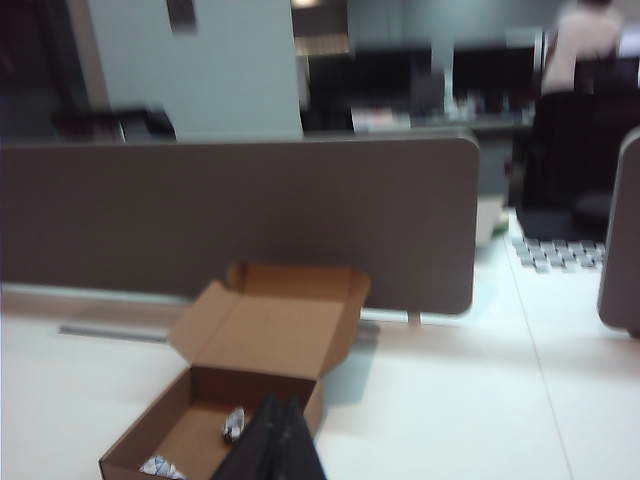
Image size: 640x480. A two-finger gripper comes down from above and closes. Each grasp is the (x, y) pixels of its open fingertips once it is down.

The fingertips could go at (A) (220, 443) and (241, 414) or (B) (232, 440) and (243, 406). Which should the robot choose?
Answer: A

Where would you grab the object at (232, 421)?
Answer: [[211, 428], [258, 429]]

